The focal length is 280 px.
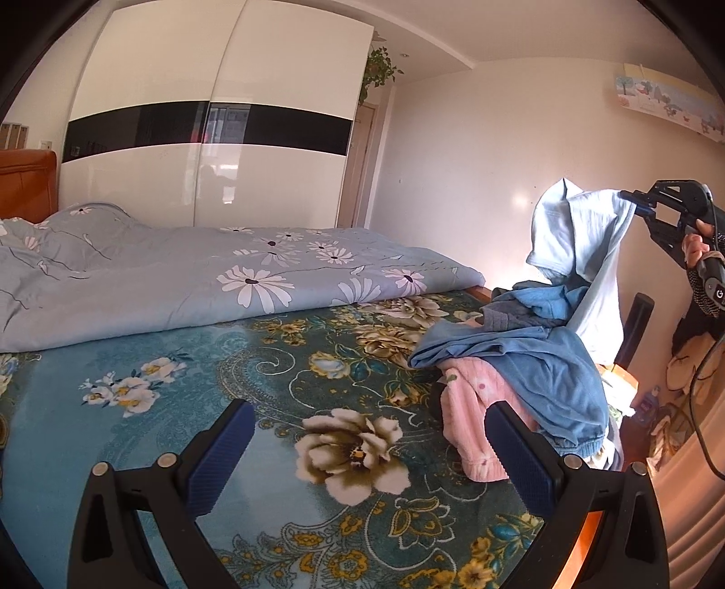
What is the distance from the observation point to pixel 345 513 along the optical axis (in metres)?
0.256

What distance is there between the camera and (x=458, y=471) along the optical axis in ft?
1.061

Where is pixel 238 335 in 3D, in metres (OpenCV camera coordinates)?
(-0.273, 0.033, 0.547)

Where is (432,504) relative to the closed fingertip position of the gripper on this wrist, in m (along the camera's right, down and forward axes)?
(0.079, 0.189, 0.145)

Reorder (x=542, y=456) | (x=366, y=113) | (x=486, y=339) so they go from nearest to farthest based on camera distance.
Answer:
(x=542, y=456), (x=486, y=339), (x=366, y=113)

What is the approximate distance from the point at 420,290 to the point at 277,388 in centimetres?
59.6

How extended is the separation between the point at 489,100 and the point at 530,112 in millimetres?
473

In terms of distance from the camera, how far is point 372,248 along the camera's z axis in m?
1.182

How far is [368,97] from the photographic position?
2.839 meters

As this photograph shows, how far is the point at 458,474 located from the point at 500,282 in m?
2.102

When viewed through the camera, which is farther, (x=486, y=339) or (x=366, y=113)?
(x=366, y=113)

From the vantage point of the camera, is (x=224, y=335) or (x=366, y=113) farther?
(x=366, y=113)

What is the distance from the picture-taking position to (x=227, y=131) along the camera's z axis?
128.5cm

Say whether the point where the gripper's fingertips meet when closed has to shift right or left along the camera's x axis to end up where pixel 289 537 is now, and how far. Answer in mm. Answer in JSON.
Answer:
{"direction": "left", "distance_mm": 80}

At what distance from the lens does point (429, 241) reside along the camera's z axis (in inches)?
109.32

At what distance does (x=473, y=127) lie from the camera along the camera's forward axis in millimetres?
2016

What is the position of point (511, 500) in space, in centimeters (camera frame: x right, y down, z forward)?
(19.6, 24.6, 28.0)

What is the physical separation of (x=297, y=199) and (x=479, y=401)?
1830mm

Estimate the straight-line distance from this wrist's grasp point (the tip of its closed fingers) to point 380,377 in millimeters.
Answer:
376

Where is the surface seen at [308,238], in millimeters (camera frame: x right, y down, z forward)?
(-291, -405, 1330)

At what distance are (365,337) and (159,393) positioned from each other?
0.440 m

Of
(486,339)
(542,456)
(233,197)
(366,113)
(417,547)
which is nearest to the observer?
(542,456)

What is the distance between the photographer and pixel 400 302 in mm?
846

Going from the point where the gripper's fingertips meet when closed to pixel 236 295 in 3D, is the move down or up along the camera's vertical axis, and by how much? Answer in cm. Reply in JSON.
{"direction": "up", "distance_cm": 9.1}

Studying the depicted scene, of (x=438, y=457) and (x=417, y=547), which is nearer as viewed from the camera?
(x=417, y=547)

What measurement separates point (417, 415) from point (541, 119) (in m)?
2.399

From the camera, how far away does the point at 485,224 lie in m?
2.146
